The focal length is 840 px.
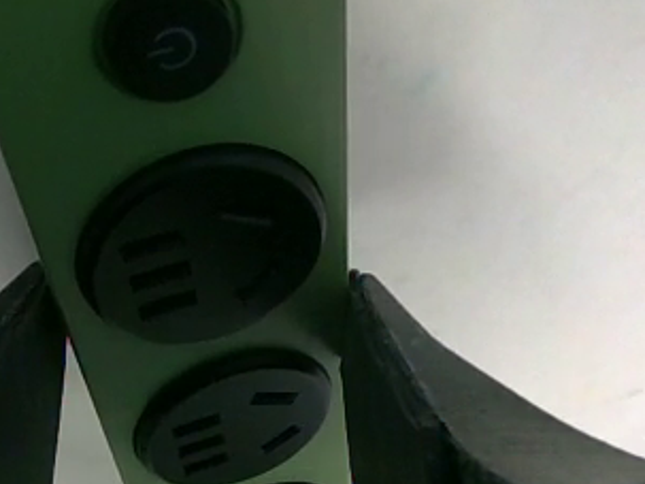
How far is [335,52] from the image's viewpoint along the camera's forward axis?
0.347 feet

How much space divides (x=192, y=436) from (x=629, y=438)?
199 mm

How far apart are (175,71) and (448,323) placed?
130 mm

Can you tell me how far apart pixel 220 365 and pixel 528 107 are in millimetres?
82

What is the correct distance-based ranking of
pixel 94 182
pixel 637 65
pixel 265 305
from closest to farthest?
1. pixel 94 182
2. pixel 265 305
3. pixel 637 65

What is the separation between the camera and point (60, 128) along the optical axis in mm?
97

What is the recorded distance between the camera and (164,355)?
5.14 inches

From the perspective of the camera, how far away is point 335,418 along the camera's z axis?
0.517 feet

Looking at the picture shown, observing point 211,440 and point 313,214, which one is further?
point 211,440

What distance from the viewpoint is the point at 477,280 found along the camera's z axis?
0.20m

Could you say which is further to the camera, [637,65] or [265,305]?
[637,65]

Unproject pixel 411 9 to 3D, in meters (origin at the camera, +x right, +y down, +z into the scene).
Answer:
(0.015, -0.040, 0.144)

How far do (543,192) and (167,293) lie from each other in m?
0.10

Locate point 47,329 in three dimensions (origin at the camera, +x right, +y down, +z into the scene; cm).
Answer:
(-4.0, 1.3, 11.8)

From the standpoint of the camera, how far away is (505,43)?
0.16 m

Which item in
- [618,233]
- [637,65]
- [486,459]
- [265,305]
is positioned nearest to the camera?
[486,459]

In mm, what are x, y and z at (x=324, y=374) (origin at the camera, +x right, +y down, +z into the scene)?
(0, 22, 145)

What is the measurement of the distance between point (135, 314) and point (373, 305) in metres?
0.04

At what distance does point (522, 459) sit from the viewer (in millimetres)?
73

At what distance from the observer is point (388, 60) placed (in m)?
0.15

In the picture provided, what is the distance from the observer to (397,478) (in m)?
0.09

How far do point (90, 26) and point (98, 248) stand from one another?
31 millimetres

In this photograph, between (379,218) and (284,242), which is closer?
(284,242)
